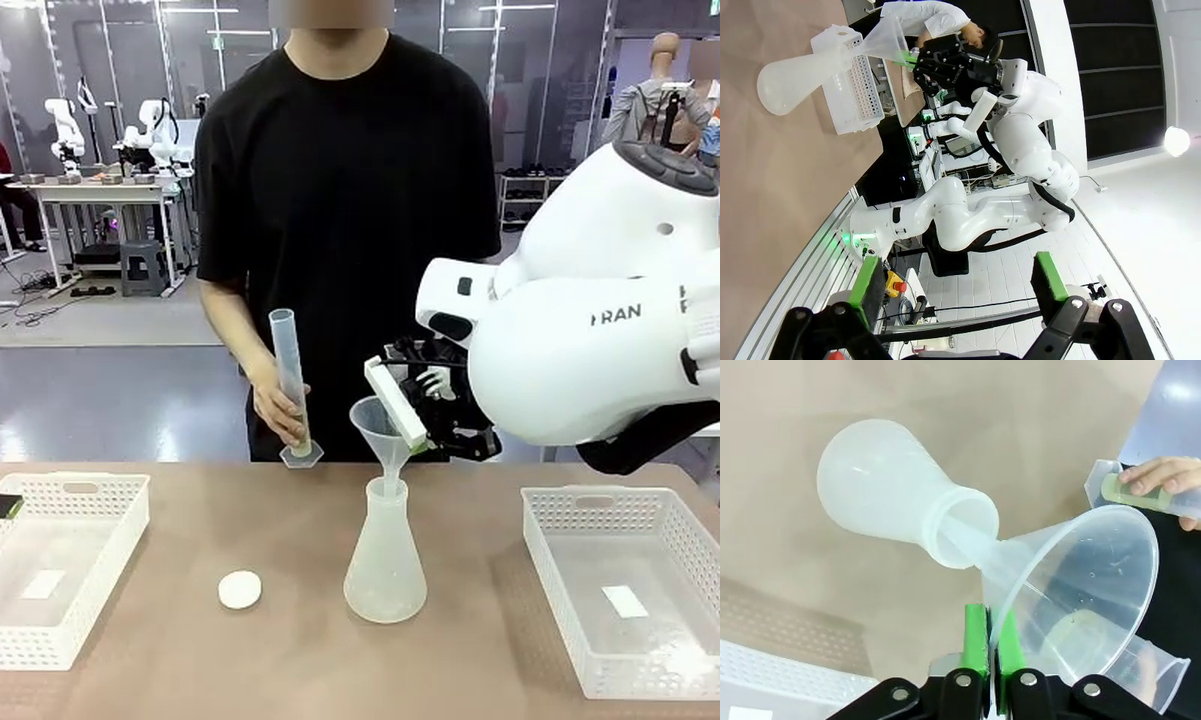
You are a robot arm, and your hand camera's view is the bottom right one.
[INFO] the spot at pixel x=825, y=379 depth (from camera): 30.6 centimeters.
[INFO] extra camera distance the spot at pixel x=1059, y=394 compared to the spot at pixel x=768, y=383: 16.6 centimeters.
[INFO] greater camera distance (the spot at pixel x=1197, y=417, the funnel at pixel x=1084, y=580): The spot at pixel x=1197, y=417.
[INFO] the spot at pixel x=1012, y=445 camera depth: 43.4 centimeters.
